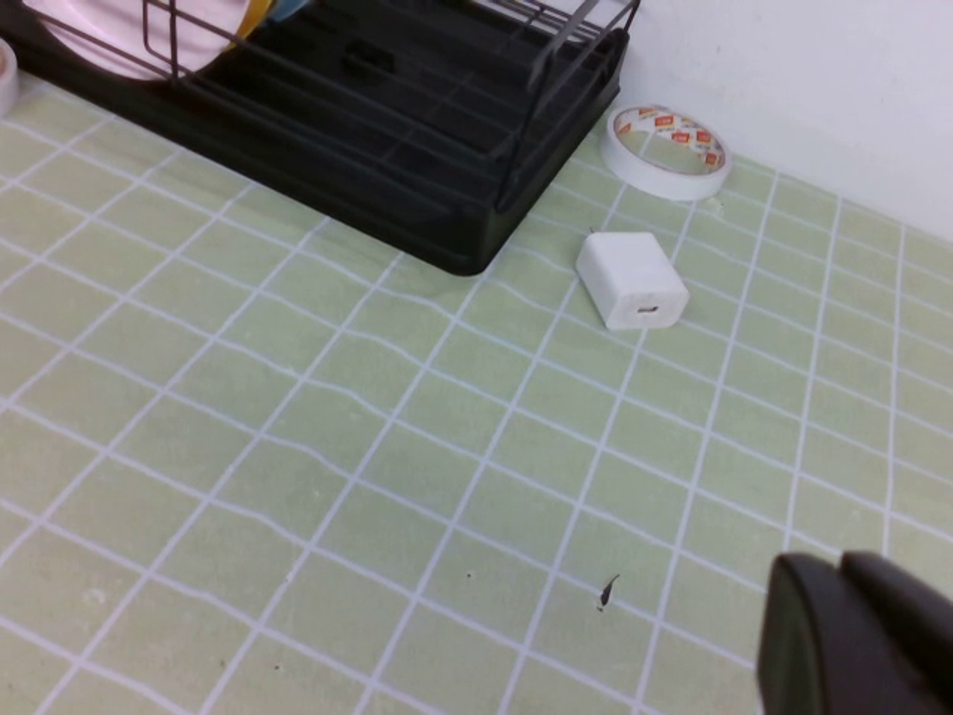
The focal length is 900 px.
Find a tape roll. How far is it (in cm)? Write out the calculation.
Position in the image: (657, 149)
Opposite edges: (607, 130), (725, 179)
Apparent size = sqrt((725 - 607)**2 + (179 - 130)**2) = 128 px
True size ~ 8.8 cm
Depth = focal length * true size / apparent size = 900 * 8.8 / 128 = 61.9 cm
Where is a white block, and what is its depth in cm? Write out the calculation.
Position in the image: (630, 279)
Opposite edges: (605, 233), (657, 327)
Apparent size = sqrt((657 - 605)**2 + (327 - 233)**2) = 107 px
True size ~ 6.2 cm
Depth = focal length * true size / apparent size = 900 * 6.2 / 107 = 52.1 cm
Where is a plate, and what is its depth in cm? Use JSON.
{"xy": [110, 21], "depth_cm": 51.5}
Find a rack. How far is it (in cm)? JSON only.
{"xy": [419, 119], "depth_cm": 58.9}
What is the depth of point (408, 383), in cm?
44.6
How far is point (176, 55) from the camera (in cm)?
51.8
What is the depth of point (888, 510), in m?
0.464
